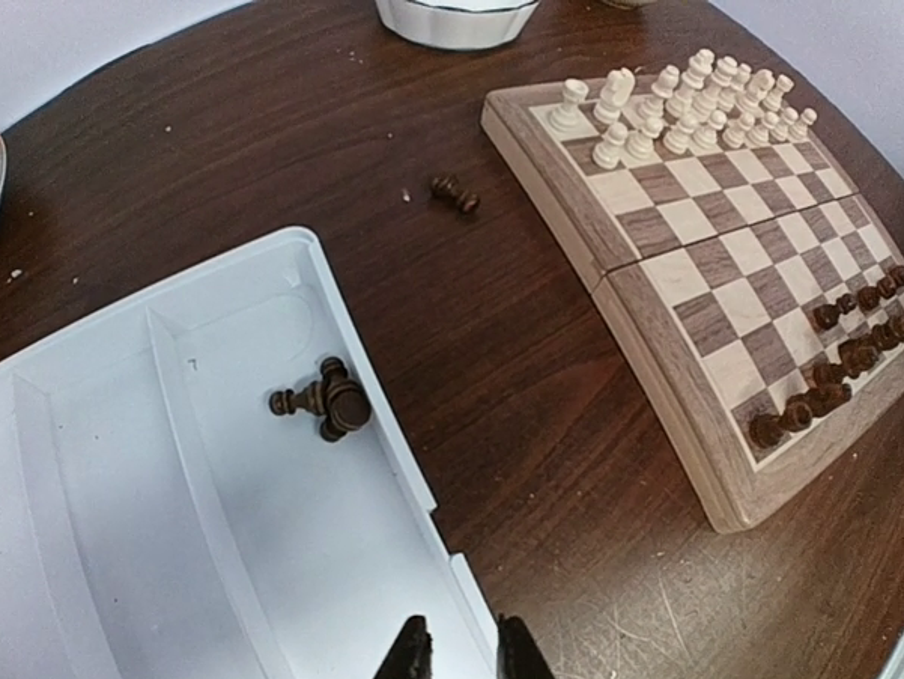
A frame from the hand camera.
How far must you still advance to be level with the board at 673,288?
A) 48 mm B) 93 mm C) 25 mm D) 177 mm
D
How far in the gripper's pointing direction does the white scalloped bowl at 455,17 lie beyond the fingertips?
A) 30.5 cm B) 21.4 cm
A
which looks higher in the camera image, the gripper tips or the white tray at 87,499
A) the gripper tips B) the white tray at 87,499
B
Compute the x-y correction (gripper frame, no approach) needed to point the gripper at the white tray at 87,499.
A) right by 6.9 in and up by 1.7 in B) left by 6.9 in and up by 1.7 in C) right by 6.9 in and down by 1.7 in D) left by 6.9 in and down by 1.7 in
D
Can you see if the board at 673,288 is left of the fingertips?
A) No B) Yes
A
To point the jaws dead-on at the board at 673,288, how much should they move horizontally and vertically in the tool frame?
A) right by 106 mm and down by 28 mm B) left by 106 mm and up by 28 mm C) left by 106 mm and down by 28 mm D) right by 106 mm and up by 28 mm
D
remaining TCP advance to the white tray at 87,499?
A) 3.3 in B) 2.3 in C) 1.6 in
A
